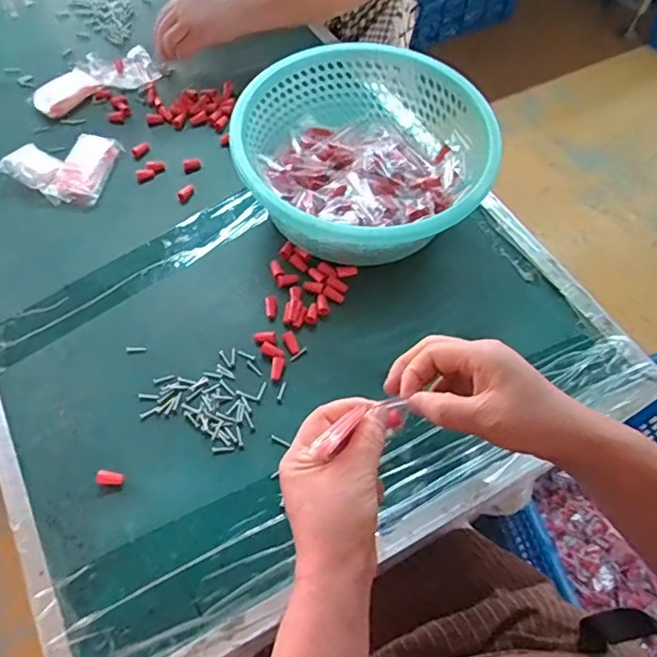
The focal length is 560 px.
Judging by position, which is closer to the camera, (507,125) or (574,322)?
(574,322)

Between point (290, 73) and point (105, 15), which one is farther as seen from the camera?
point (105, 15)

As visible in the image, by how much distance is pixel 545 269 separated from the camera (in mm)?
625

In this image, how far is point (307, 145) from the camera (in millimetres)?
663

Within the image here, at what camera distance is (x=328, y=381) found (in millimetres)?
558

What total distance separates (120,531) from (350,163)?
0.448m

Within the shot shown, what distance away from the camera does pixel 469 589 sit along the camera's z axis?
1.721 feet

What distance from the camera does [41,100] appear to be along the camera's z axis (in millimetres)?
751

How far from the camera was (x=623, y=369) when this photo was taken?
1.860ft

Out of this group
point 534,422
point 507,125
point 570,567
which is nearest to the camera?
point 534,422

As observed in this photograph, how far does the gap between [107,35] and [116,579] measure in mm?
789

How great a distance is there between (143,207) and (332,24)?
53.0 cm

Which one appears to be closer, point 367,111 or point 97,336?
point 97,336

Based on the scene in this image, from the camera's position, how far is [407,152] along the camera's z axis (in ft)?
2.064

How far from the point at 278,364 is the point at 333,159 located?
0.250 m

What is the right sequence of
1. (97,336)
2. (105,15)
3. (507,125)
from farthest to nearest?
(507,125)
(105,15)
(97,336)

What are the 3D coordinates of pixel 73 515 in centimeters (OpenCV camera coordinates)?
(-22.8, 16.7, 48.3)

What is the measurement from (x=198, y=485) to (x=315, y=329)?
195 mm

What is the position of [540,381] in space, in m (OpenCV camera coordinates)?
(0.143, 0.036, 0.388)

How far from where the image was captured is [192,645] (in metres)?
0.439

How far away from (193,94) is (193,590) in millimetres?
634

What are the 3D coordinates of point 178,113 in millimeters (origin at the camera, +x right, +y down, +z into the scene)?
(-207, -295, 756)

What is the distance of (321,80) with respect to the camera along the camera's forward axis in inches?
26.13
